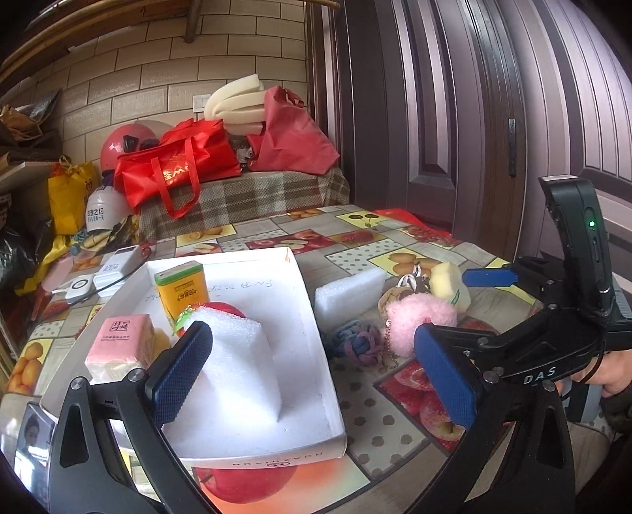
### Which sits further from the lens, the point at 385,164 or the point at 230,330?
point at 385,164

### Which sits further from the lens, the point at 256,342 or the point at 311,55?
point at 311,55

### Which sits further from the lens, the point at 265,364 or the point at 149,318?
point at 149,318

